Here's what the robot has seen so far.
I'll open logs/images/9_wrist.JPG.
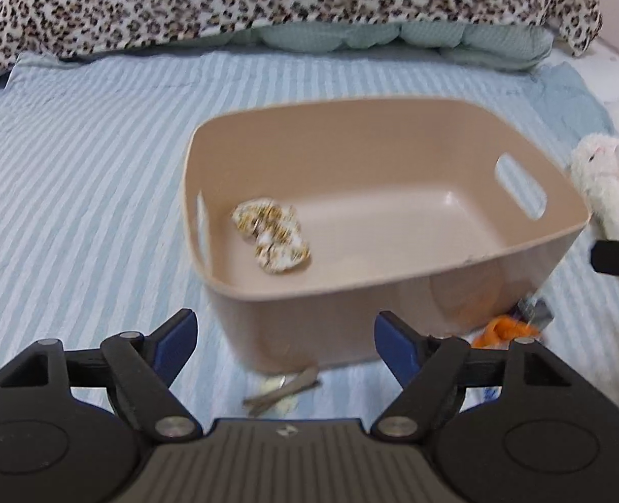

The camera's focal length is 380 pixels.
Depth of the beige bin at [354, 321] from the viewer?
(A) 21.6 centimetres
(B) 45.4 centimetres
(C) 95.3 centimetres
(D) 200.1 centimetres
(A) 21.6 centimetres

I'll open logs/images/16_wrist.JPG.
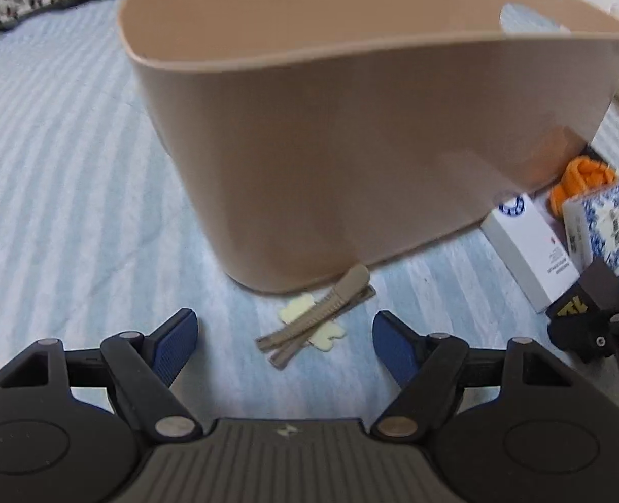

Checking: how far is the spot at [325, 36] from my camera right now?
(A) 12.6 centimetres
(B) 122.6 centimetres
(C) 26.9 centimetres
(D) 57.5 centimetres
(C) 26.9 centimetres

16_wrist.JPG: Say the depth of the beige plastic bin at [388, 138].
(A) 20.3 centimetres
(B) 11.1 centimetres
(B) 11.1 centimetres

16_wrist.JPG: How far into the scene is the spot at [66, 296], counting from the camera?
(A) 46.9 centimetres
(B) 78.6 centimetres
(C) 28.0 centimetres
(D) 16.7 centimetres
(D) 16.7 centimetres

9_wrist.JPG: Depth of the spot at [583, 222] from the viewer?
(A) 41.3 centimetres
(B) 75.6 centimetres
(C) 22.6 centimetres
(C) 22.6 centimetres

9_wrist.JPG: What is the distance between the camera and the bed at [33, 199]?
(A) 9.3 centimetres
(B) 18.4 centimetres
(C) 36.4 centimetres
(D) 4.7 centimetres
(C) 36.4 centimetres

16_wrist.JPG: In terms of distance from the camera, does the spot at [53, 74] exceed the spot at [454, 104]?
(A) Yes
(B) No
(A) Yes

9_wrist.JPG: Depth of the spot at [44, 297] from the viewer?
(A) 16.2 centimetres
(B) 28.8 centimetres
(B) 28.8 centimetres

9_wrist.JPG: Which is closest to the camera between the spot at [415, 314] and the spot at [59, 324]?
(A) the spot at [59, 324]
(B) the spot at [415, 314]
(B) the spot at [415, 314]

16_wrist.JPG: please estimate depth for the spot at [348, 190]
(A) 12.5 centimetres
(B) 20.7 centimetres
(A) 12.5 centimetres

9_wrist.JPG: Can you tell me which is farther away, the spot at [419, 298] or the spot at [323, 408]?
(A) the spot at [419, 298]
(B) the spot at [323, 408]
(B) the spot at [323, 408]

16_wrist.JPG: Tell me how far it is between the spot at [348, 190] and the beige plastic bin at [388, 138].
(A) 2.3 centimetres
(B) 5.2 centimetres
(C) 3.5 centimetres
(A) 2.3 centimetres

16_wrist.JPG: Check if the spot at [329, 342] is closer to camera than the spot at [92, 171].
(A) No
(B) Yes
(B) Yes

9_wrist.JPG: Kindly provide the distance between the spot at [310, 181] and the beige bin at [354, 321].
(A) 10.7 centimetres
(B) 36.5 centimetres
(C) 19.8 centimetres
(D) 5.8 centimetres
(C) 19.8 centimetres

